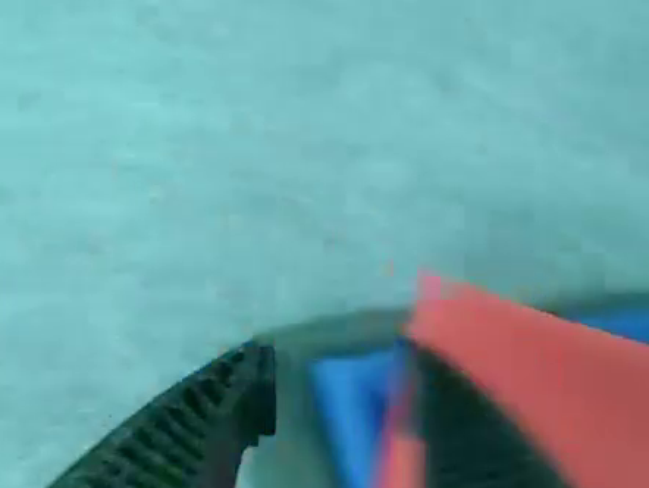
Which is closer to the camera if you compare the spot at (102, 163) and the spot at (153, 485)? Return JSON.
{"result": "spot at (153, 485)"}
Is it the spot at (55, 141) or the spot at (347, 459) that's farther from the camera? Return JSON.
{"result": "spot at (55, 141)"}
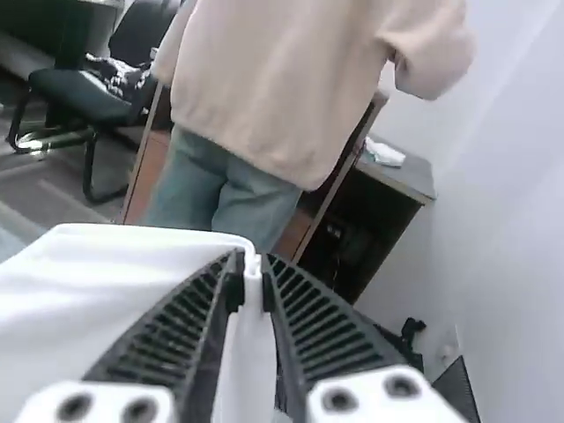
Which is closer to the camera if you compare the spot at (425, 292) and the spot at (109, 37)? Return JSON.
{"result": "spot at (425, 292)"}
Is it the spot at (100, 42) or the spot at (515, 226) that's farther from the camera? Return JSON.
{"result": "spot at (100, 42)"}
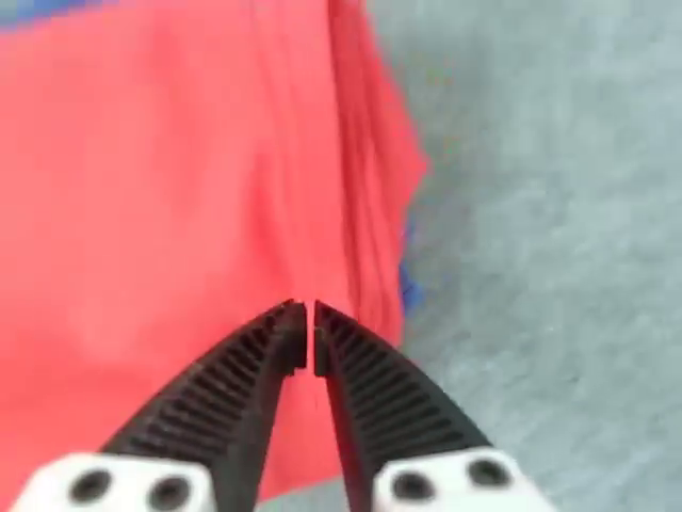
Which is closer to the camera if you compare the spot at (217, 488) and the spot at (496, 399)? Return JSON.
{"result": "spot at (217, 488)"}
